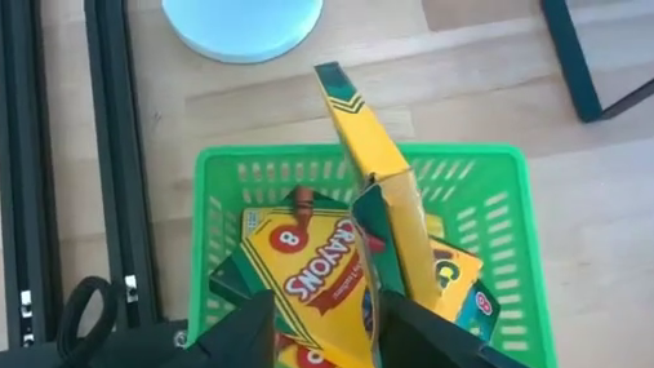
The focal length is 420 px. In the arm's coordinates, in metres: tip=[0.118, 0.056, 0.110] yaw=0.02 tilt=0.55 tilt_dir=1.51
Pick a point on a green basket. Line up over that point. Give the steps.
Green basket: pixel (510, 245)
Where the gripper would land: (303, 313)
Offset right in the picture ≈ 0.102 m
Offset up in the picture ≈ 0.032 m
Picture right, in the arm's axes = (cos(yaw), sin(yaw)) = (cos(0.02), sin(0.02)) = (1.000, 0.020)
Picture up, in the arm's axes = (-sin(yaw), cos(yaw)) = (-0.020, 1.000)
Move = offset right × picture right + offset up × picture up = 0.102 × (1.000, 0.020) + 0.032 × (-0.020, 1.000) = (0.101, 0.034) m
New position = tip + move = (0.118, 0.056) + (0.101, 0.034) = (0.219, 0.090) m
Length of the move = √(0.101² + 0.034²) = 0.107 m
Lined up before the move (within 0.02 m)? 0.107 ≥ 0.02, so no
